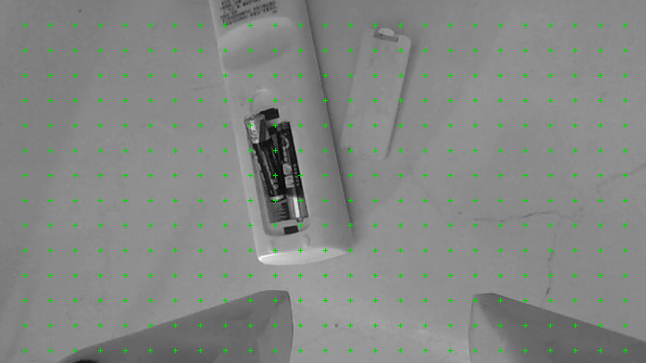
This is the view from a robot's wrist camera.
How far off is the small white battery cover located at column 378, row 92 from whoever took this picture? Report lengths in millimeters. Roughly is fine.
about 218 mm
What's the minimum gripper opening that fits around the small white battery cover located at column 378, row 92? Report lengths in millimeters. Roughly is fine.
about 25 mm
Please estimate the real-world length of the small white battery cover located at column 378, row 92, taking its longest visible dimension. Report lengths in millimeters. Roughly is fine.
about 62 mm
